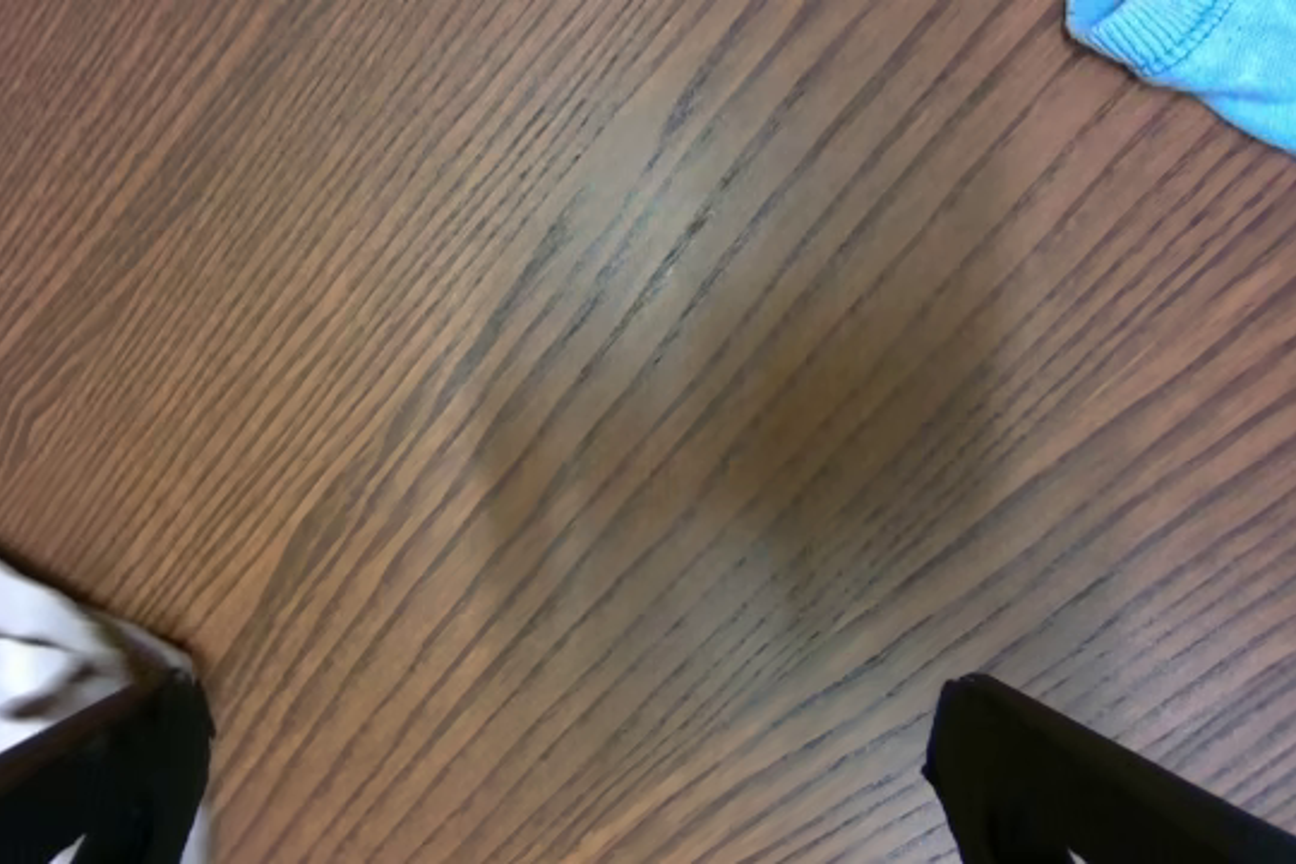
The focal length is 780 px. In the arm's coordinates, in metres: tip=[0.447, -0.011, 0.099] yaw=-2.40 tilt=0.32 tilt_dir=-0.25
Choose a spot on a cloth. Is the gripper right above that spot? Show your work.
Cloth: at (1244, 51)
Where the gripper would land: (645, 500)
Offset right in the picture ~ 0.119 m
Offset up in the picture ~ 0.100 m
Picture right, in the arm's axes = (cos(yaw), sin(yaw)) = (cos(-2.40), sin(-2.40)) = (-0.737, -0.675)
Picture up, in the arm's axes = (-sin(yaw), cos(yaw)) = (0.675, -0.737)
Move = offset right * picture right + offset up * picture up = 0.119 * (-0.737, -0.675) + 0.100 * (0.675, -0.737) = (-0.020, -0.154) m
Target = tip + move = (0.447, -0.011) + (-0.020, -0.154) = (0.427, -0.165) m
Length of the move = sqrt((-0.020)**2 + (-0.154)**2) = 0.155 m
Lined up (within 0.02 m)? 0.155 >= 0.02, so no
